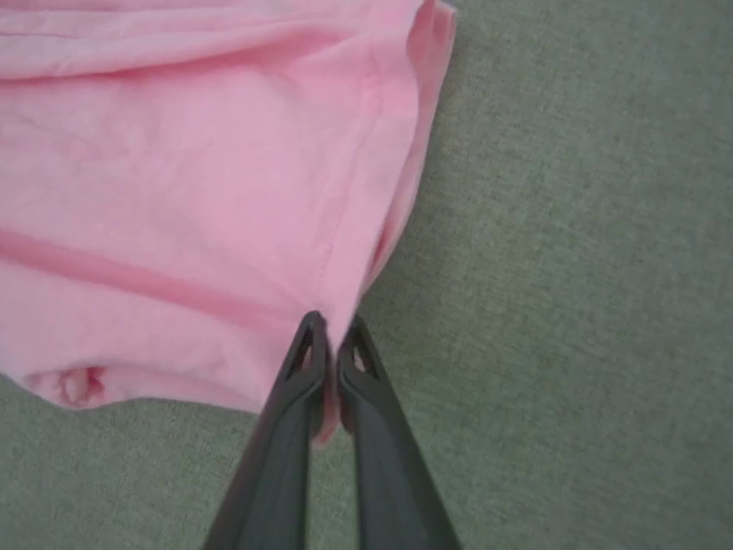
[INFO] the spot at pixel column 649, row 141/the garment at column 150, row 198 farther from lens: the spot at pixel column 649, row 141
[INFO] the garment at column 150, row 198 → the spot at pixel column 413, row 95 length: 9.7 cm
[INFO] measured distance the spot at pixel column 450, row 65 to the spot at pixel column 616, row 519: 17.6 cm
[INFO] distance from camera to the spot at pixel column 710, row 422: 13.6 cm
